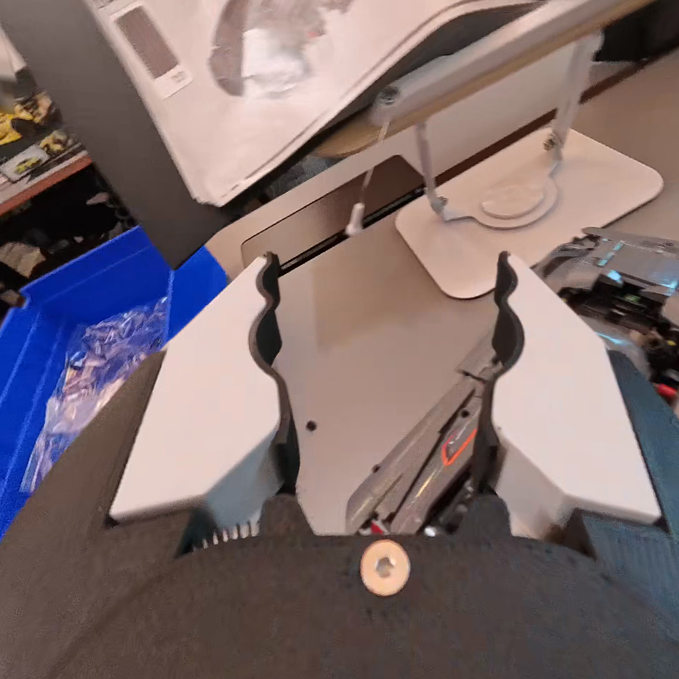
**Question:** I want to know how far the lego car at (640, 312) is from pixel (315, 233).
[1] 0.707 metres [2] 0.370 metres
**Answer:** 2

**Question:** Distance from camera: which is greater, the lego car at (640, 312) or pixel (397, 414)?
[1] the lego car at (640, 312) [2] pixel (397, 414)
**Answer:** 2

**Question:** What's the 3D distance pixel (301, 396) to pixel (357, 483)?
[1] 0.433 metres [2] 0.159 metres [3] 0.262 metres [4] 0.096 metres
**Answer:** 4

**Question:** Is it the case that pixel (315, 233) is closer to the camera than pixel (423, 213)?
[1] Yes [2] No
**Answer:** 2

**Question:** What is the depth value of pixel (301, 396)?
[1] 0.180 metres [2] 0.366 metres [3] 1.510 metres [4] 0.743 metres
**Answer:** 2

